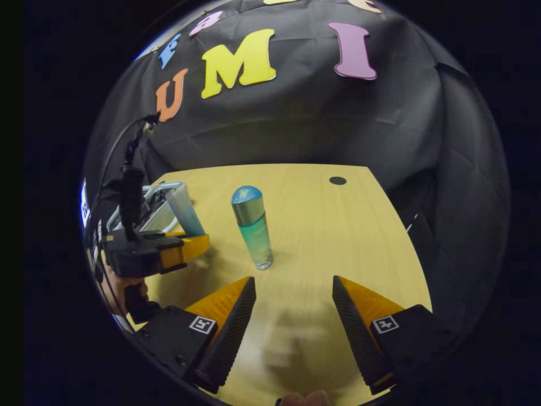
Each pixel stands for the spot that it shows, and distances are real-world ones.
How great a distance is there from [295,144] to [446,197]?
27.12 inches

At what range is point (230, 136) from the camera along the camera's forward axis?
75.9 cm

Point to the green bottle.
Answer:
[253, 228]

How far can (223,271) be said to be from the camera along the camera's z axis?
32.6 cm

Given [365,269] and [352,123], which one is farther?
[352,123]

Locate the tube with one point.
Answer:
(184, 209)

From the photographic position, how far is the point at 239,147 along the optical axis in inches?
30.81

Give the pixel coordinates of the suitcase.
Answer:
(156, 208)

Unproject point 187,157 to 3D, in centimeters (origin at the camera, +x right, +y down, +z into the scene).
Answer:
(-43.3, -27.5, 87.7)

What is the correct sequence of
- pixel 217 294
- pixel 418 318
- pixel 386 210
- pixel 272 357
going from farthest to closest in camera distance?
1. pixel 386 210
2. pixel 272 357
3. pixel 217 294
4. pixel 418 318

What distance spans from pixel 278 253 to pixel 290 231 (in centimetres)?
7.1

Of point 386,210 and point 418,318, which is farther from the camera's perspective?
point 386,210

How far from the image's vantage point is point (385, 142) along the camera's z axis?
1.933 ft

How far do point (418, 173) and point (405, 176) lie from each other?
72 millimetres

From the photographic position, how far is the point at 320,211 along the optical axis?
1.470ft

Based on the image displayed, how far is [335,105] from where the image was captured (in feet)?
1.865

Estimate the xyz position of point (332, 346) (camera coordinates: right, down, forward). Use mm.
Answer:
(80, 225, 171)

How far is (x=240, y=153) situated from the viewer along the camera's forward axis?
0.801 meters

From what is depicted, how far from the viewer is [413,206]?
70.3cm

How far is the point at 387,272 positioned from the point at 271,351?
253 millimetres
